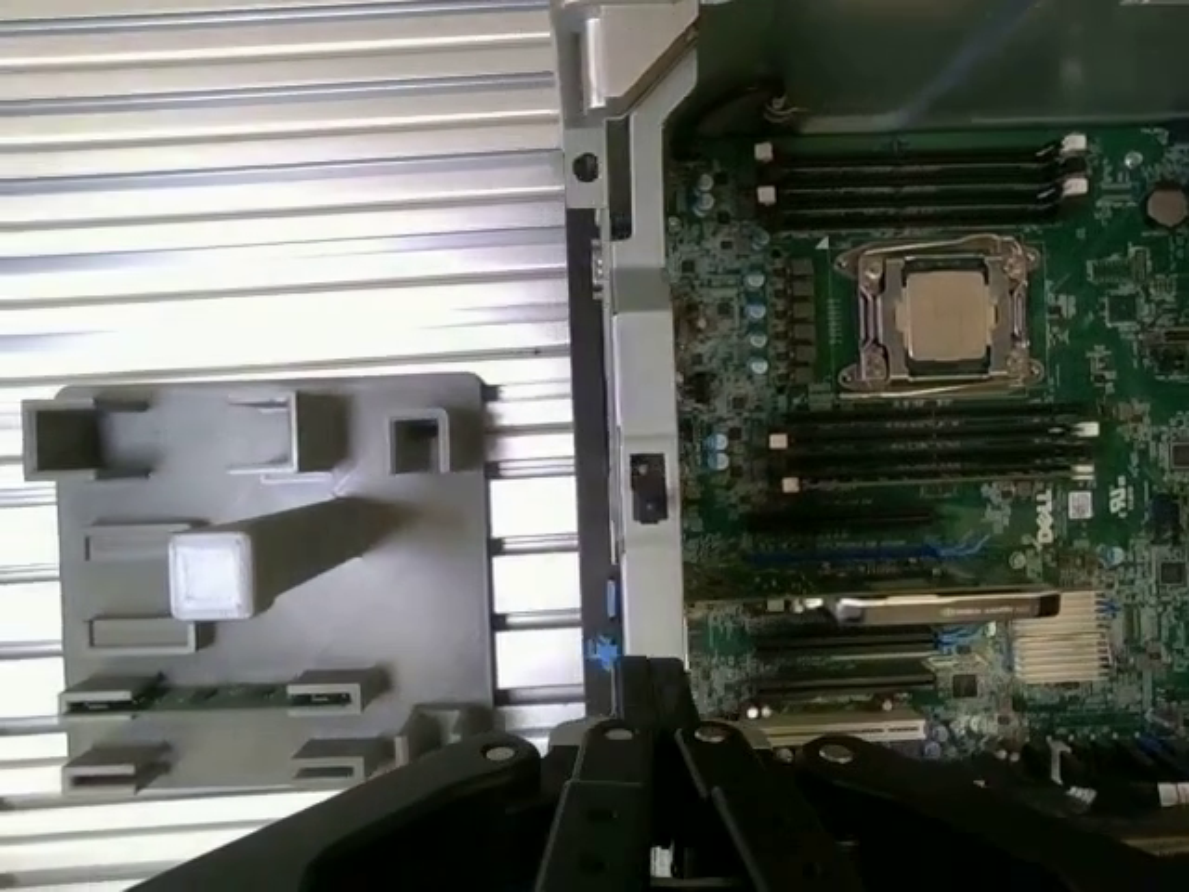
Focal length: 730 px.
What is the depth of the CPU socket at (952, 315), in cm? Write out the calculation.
True size ≈ 8.2 cm
Edge pixels: (859, 320), (1026, 312)
Size in the image = √((1026 − 859)² + (320 − 312)²) = 167 px
Depth = focal length × true size / size in the image = 730 × 8.2 / 167 = 35.8 cm
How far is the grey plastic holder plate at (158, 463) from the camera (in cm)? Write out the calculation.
True size ≈ 21.6 cm
Edge pixels: (65, 591), (488, 575)
Size in the image = √((488 − 65)² + (591 − 575)²) = 423 px
Depth = focal length × true size / size in the image = 730 × 21.6 / 423 = 37.3 cm
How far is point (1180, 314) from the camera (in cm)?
35.6
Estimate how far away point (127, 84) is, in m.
0.376
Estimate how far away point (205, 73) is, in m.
0.375
